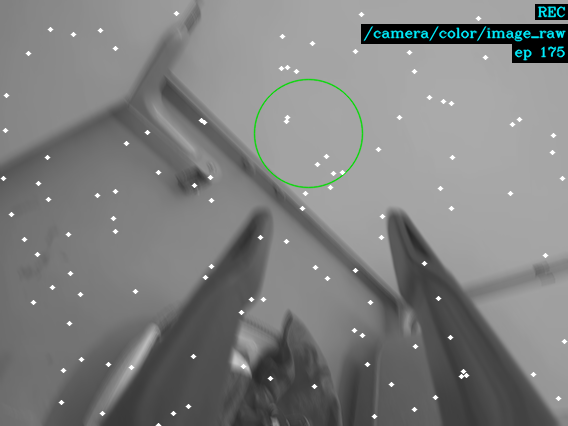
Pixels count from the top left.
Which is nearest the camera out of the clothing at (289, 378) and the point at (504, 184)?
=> the clothing at (289, 378)
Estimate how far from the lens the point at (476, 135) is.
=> 51.2 centimeters
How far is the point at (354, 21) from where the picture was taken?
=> 45.8 centimeters
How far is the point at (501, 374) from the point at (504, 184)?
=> 67.2 centimeters
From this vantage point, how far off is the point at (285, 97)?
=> 58.1 centimeters
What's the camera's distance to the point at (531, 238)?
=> 62.2 centimeters
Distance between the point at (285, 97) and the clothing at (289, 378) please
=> 50.4 centimeters
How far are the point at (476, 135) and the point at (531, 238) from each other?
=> 33.0 centimeters
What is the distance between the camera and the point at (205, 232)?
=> 62.2 centimeters
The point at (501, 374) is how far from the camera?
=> 5.0 centimeters
